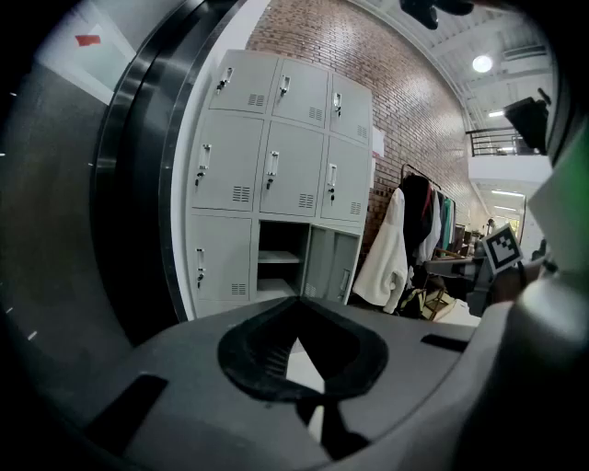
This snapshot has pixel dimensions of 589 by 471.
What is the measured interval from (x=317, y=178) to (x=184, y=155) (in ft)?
1.916

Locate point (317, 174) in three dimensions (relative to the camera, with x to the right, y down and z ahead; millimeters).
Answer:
(99, -277, 614)

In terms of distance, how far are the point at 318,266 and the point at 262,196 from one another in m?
0.409

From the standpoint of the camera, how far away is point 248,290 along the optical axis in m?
0.635

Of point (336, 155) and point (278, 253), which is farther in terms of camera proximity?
point (278, 253)

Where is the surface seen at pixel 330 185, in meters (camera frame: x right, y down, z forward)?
(0.171, -0.237, 0.647)

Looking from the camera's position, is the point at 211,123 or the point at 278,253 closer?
the point at 211,123

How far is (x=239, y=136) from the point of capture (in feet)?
1.587

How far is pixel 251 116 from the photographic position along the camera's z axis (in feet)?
1.556

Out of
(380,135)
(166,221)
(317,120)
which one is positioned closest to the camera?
(166,221)

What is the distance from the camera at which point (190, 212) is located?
49.1cm

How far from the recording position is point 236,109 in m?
0.448

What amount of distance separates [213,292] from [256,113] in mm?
845

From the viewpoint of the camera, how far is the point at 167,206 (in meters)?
0.364

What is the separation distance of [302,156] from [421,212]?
3.626 ft

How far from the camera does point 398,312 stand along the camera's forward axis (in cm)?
118.2

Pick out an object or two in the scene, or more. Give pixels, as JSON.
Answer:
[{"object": "open door", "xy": [341, 266]}]

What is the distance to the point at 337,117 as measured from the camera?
1.897 feet
